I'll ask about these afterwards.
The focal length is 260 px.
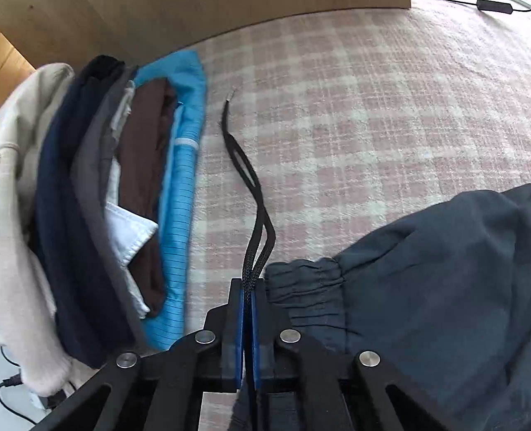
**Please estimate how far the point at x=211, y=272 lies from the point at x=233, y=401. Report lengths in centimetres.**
11.5 cm

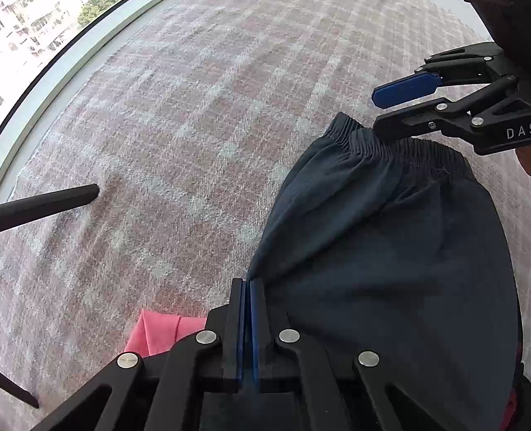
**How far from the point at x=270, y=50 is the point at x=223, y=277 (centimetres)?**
25.3 cm

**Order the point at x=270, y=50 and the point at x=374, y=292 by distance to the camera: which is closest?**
the point at x=374, y=292

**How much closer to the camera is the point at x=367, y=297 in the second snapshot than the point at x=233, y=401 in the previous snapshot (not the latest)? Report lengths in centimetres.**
2.5 cm

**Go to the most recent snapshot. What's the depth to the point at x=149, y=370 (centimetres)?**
6.1 cm

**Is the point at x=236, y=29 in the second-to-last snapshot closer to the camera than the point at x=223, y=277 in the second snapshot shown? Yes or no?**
no

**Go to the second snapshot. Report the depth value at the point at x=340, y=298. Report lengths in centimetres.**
14.6 cm

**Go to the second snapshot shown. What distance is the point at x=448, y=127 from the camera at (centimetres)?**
12.9 cm

